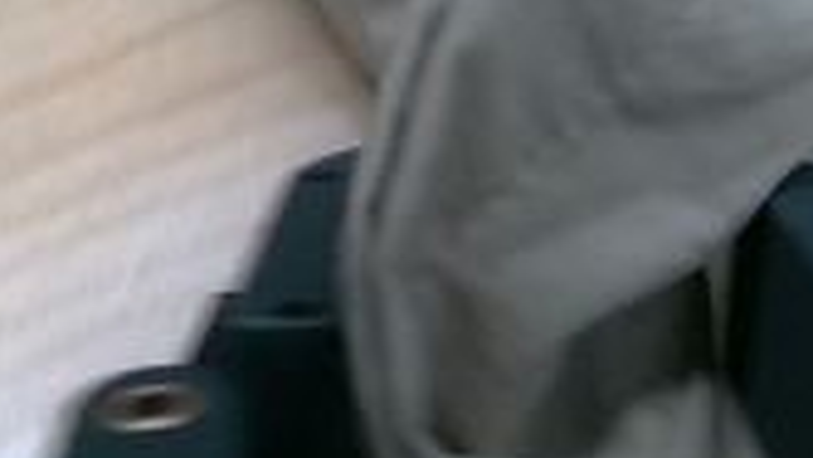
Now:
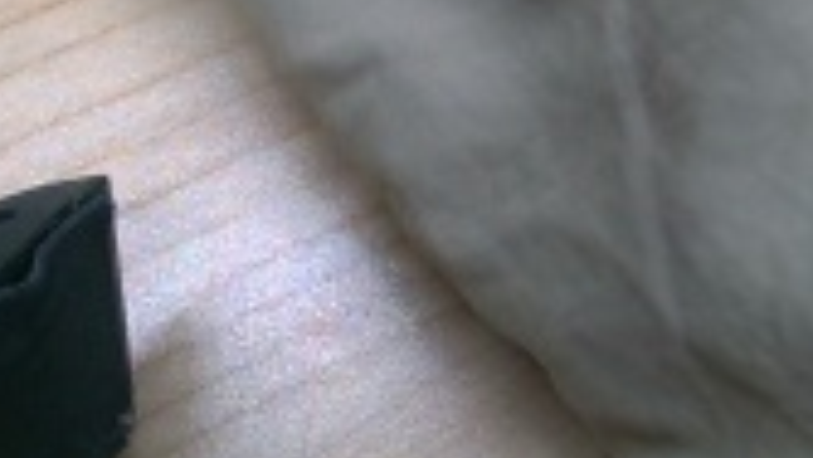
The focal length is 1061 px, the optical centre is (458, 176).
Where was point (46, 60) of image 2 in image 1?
[183, 201]
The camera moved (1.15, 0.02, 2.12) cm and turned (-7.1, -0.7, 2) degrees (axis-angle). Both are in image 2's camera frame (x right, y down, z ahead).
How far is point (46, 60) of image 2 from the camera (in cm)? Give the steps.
Same point in image 1: (183, 201)
Lens distortion: small
With the camera's turn undone = (183, 201) rotated by (7.1, 0.7, -2) degrees = (194, 79)
Parallax in x = 194 - 46 = 148 px
Pixels from centre = 194 - 458 = -264 px
Depth = (focal length * move right - pixels from centre * move ahead) / parallax = (1061 * 1.15 - (-264) * 2.12) / 148 = (1220.15 - (-559.68)) / 148 = 1779.83 / 148 = 12.0 cm
